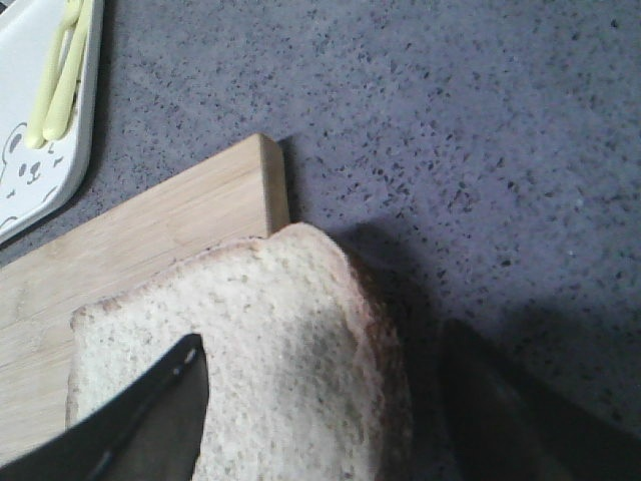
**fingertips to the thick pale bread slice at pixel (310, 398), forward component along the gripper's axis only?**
18 millimetres

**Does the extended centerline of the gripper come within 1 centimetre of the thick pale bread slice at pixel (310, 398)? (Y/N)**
N

